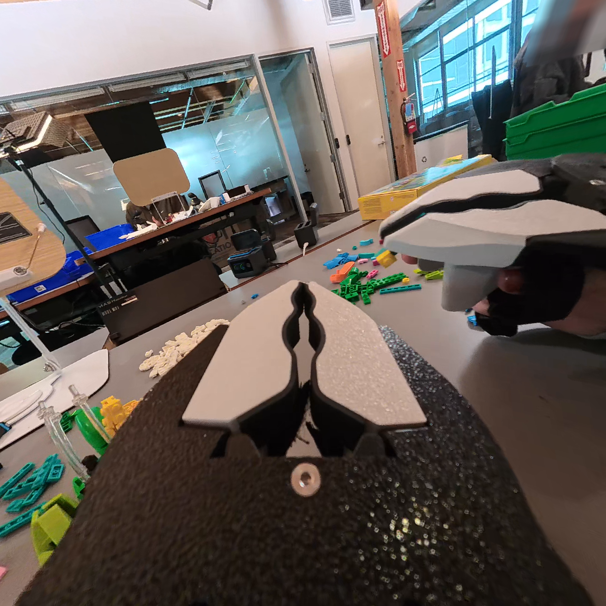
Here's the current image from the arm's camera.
[INFO] distance from camera to the grey worktop at column 491, row 377: 0.176 m
[INFO] depth to the yellow brick at column 386, row 259: 0.135 m
[INFO] farther of the spot at column 436, row 354 and the spot at column 49, row 450: the spot at column 49, row 450
[INFO] the spot at column 139, row 213 distance to camera: 1.896 m
[INFO] the yellow brick at column 386, row 259–the spot at column 436, row 354 distance: 0.118 m
[INFO] camera-to-spot at column 146, row 467 distance: 0.054 m
[INFO] closer one (the spot at column 400, row 140, the spot at column 454, row 54): the spot at column 400, row 140
